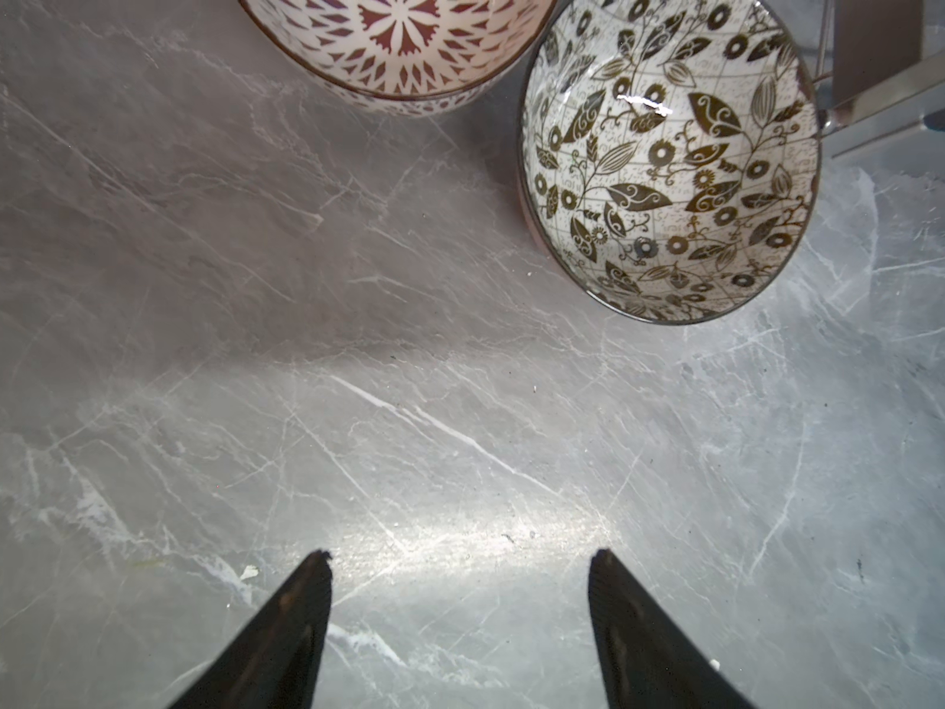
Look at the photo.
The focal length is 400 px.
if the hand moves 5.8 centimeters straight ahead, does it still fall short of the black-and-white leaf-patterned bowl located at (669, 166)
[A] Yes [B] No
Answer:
[A] Yes
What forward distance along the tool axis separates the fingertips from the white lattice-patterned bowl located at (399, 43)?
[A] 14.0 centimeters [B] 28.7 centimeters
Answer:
[A] 14.0 centimeters
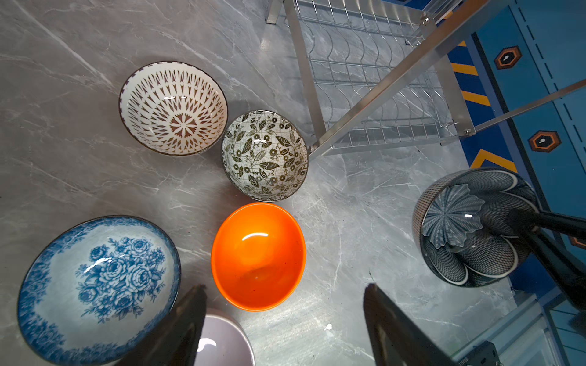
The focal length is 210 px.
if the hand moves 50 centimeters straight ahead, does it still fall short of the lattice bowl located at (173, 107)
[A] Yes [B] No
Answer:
[B] No
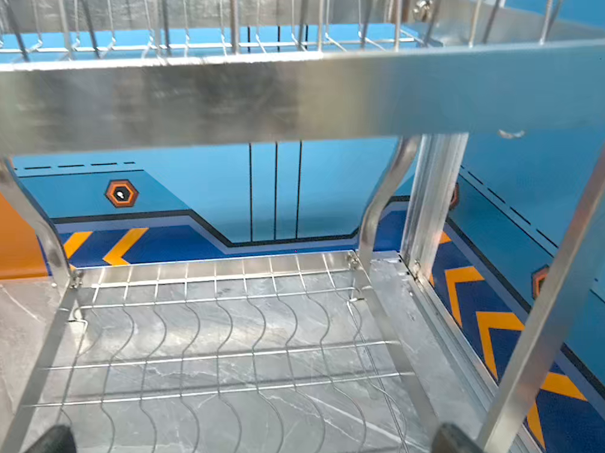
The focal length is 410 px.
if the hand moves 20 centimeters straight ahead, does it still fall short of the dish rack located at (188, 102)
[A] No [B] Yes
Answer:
[A] No
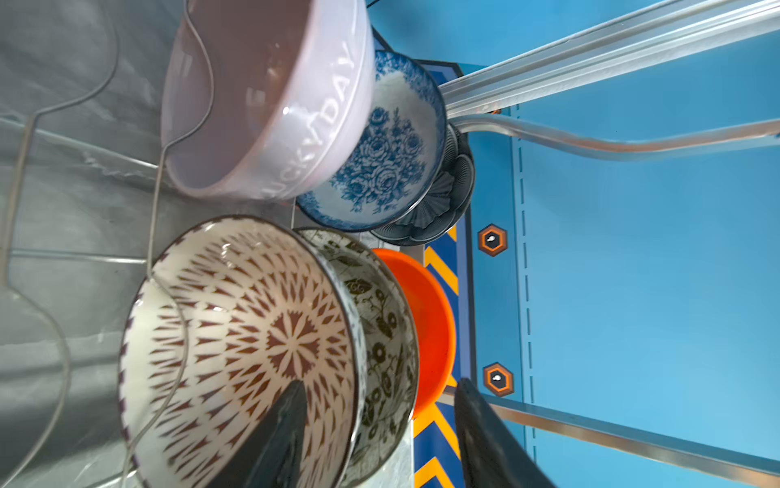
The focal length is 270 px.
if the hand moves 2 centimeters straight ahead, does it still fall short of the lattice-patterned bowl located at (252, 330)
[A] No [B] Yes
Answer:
[B] Yes
